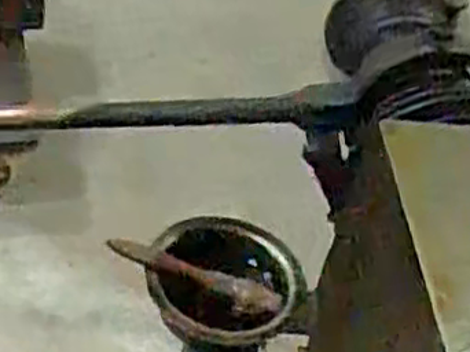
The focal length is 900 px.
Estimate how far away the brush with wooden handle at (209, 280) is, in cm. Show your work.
Opposite edges: (107, 240), (279, 310)
Real size ≈ 15.5 cm
Size in the image = √((279 − 107)² + (310 − 240)²) = 186 px
Distance from the camera = focal length × real size ÷ size in the image = 900 × 15.5 ÷ 186 = 75.0 cm
